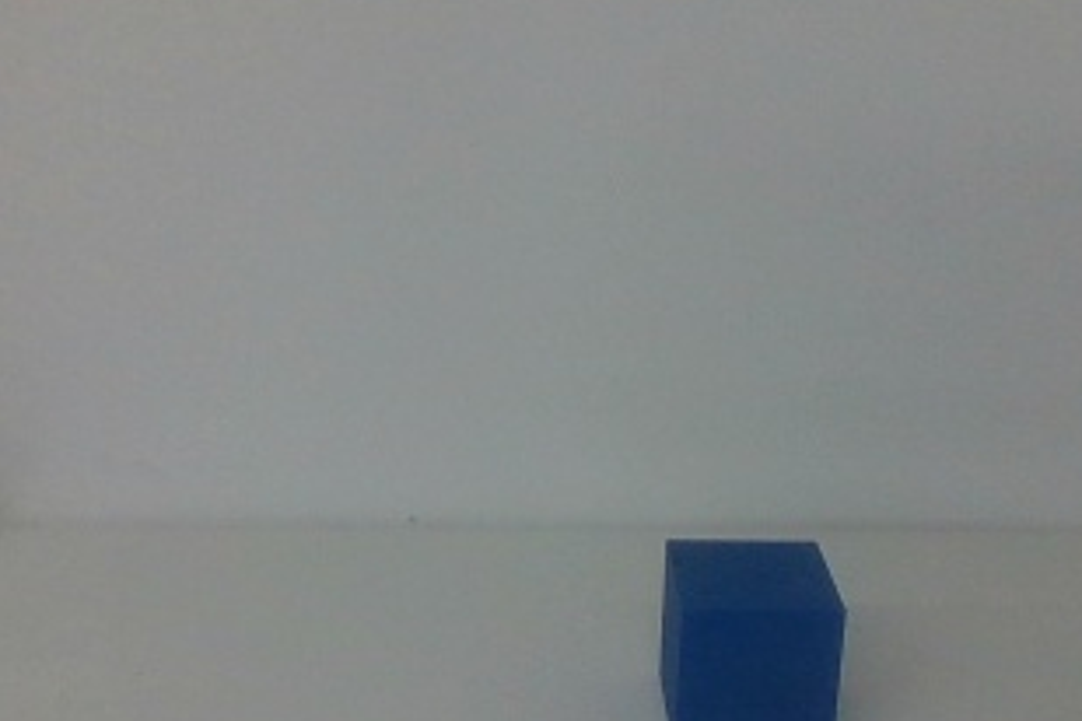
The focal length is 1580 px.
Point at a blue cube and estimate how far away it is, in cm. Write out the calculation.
Pixel: (751, 603)
Edges: (663, 645), (842, 645)
Apparent span = 842 − 663 = 179 px
True span ≈ 5.5 cm
Depth = focal length × true span ÷ apparent span = 1580 × 5.5 ÷ 179 = 48.5 cm
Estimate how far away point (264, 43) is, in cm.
58.7
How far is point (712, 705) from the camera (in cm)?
49.3
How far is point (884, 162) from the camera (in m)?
0.604
